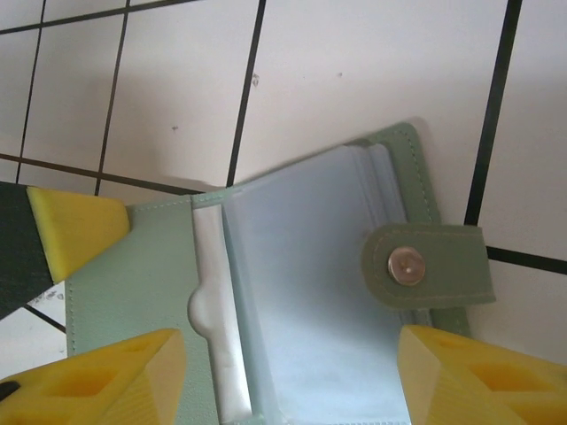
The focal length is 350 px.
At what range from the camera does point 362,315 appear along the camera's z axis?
0.393 ft

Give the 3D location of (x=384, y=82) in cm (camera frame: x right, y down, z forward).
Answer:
(3.7, -4.9, 12.8)

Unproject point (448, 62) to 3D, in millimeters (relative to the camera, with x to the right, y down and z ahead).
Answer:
(56, -52, 117)

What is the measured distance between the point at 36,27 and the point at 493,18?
30.1cm

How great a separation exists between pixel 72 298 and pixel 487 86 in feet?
0.643

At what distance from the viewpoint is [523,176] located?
0.105m

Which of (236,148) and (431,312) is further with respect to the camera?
(236,148)

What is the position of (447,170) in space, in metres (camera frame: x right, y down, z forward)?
(0.055, -0.015, 0.116)

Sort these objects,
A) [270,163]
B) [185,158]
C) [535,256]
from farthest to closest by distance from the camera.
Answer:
1. [185,158]
2. [270,163]
3. [535,256]

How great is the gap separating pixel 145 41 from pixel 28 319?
0.202 metres

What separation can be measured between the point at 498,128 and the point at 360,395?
0.326 ft

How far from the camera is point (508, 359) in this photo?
0.230 ft

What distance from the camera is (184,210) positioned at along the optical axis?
6.43 inches

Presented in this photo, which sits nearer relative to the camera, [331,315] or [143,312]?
[331,315]

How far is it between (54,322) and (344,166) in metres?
0.215

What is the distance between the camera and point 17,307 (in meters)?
0.117

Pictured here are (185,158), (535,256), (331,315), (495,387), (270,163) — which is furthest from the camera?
(185,158)

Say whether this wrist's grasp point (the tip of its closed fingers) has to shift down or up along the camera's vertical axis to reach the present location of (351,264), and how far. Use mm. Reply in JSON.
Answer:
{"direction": "up", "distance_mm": 18}

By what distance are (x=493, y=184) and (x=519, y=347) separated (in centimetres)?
5.0

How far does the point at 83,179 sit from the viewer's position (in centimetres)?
21.7

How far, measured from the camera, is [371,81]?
0.130 metres

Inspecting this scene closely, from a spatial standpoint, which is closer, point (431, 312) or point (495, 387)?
point (495, 387)

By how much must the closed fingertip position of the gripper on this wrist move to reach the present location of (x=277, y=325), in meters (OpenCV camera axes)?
(-0.004, 0.008, 0.043)

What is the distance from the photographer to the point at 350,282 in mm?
123

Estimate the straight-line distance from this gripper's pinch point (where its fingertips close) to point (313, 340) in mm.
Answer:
38

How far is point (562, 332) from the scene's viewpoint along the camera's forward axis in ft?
0.324

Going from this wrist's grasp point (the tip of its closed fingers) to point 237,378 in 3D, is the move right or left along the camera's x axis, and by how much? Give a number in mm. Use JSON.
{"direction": "left", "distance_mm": 21}
